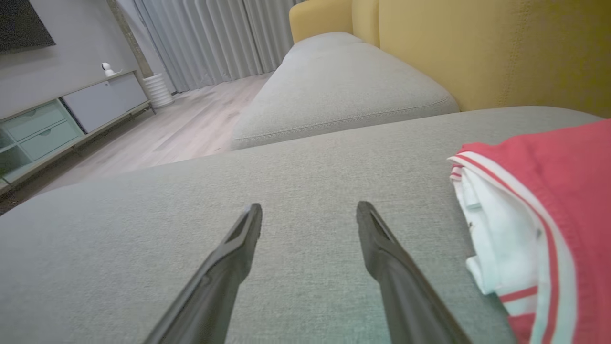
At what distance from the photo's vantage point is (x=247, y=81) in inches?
118.85

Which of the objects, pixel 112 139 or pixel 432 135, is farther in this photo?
pixel 112 139

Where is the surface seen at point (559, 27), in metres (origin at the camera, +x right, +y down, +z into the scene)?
(0.398, -0.257, 0.340)

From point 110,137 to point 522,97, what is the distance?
299.2 centimetres

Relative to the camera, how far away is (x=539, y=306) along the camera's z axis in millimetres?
97

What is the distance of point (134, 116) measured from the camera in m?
2.728

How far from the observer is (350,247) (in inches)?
6.93

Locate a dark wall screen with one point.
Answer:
[23, 21]

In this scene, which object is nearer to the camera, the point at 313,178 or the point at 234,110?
the point at 313,178

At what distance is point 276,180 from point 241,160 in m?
0.102

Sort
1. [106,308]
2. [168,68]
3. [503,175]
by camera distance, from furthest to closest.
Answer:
1. [168,68]
2. [106,308]
3. [503,175]

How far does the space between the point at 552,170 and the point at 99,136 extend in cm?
315.7

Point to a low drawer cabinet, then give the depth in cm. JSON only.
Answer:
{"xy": [72, 119], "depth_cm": 176.2}

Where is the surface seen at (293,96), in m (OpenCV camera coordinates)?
(-0.032, -0.249, 0.621)

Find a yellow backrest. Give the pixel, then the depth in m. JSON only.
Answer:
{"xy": [478, 48], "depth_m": 0.443}

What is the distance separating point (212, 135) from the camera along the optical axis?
63.95 inches

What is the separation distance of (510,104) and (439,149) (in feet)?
1.024

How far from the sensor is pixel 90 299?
0.189 metres

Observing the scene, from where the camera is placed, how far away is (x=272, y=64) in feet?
10.618

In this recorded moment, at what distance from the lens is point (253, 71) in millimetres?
3294
